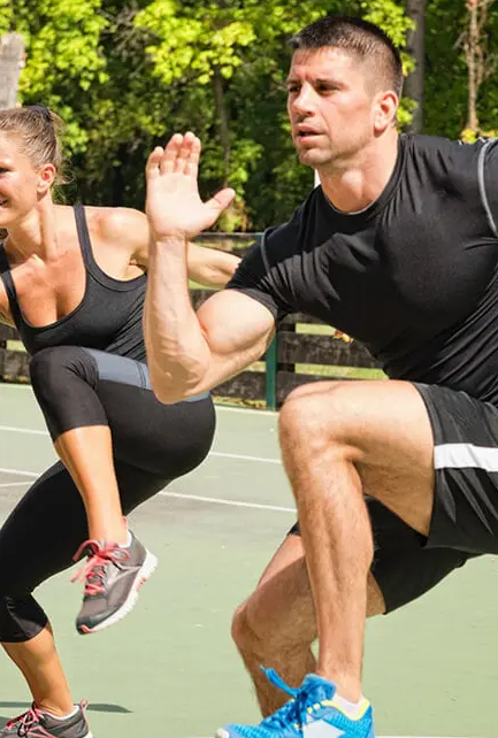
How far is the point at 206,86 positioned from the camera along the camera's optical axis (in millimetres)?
65980

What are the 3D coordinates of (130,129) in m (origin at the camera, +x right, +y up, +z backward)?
(-2.85, 5.77, -65.05)

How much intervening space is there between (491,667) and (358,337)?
13.6ft

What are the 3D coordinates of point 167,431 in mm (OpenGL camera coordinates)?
(-259, -199, -8565)

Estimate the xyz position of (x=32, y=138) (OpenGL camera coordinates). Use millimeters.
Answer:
(-688, 733, -8590)

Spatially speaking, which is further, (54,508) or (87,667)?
(87,667)

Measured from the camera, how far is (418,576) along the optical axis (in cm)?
695

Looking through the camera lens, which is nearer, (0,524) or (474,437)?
(474,437)

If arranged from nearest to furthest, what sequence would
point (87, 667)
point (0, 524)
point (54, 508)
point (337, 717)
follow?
point (337, 717) < point (54, 508) < point (87, 667) < point (0, 524)

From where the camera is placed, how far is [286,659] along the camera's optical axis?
696 cm

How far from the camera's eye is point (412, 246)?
655cm

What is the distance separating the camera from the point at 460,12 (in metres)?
55.0

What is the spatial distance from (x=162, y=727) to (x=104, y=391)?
1329 millimetres

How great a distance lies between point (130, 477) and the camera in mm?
8711

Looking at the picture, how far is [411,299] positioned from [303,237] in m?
0.40

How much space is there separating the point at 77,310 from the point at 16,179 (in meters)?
0.47

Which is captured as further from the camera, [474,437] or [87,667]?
[87,667]

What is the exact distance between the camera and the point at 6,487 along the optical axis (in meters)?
18.1

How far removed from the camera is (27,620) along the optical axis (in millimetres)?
8785

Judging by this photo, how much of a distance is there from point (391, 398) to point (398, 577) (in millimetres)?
812

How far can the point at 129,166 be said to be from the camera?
73242 millimetres

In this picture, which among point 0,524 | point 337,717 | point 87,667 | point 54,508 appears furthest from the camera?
point 0,524

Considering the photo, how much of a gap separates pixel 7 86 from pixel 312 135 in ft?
112
